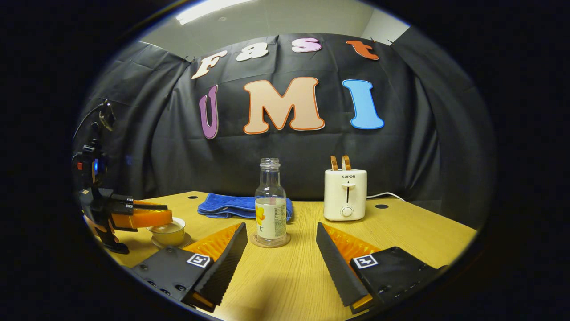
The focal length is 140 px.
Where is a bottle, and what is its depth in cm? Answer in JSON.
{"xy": [270, 192], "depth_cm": 24.9}
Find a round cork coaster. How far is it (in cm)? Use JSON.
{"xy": [254, 239], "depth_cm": 27.0}
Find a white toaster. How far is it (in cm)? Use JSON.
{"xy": [345, 182], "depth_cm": 34.3}
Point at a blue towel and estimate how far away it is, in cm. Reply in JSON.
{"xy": [220, 206], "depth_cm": 39.4}
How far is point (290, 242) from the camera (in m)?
0.263
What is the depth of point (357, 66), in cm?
50.5
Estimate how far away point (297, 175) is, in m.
0.605
